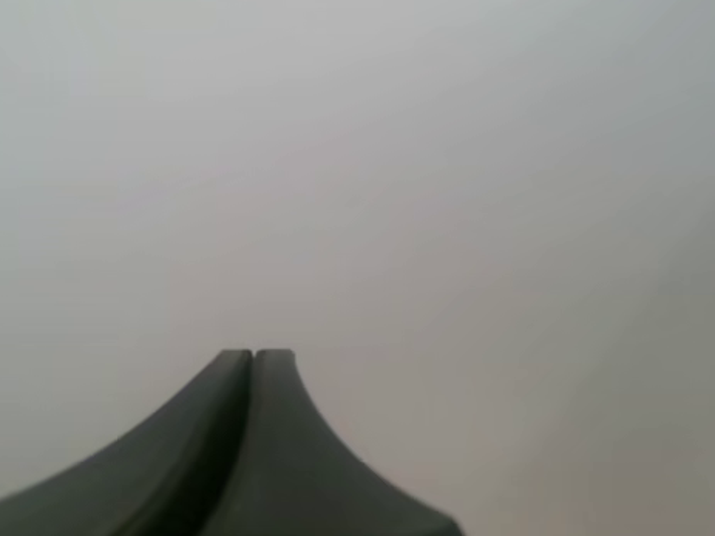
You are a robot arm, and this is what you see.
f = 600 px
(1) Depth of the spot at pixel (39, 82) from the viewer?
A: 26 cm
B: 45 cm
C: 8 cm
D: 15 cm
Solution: B
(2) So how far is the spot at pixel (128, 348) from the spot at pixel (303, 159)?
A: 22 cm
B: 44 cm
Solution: A
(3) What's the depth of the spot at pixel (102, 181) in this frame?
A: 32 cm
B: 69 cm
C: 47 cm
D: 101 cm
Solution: C
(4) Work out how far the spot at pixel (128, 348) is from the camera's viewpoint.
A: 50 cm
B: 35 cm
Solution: A
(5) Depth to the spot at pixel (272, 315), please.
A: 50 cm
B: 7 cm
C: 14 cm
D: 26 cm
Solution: A
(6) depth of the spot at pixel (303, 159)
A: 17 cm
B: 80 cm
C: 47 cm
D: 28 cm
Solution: C
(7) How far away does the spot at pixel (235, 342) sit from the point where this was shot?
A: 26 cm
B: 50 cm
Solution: B
